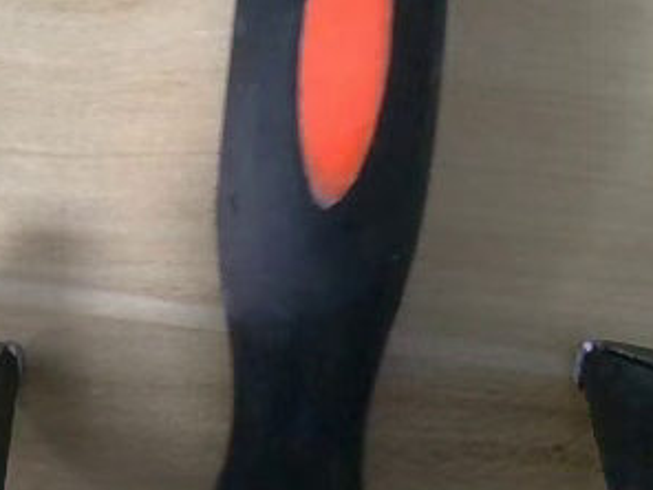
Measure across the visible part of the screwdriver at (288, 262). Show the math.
True size ≈ 2.1 cm
Edges: (218, 255), (407, 274)
Size in the image = sqrt((407 - 218)^2 + (274 - 255)^2) = 190 px
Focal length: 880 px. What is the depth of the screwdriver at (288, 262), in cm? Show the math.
Depth = focal length * true size / size in the image = 880 * 2.1 / 190 = 9.7 cm
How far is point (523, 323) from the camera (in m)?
0.108
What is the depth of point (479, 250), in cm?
10.9
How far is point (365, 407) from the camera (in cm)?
9.8
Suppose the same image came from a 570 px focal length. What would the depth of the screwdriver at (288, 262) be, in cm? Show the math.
Depth = focal length * true size / size in the image = 570 * 2.1 / 190 = 6.3 cm
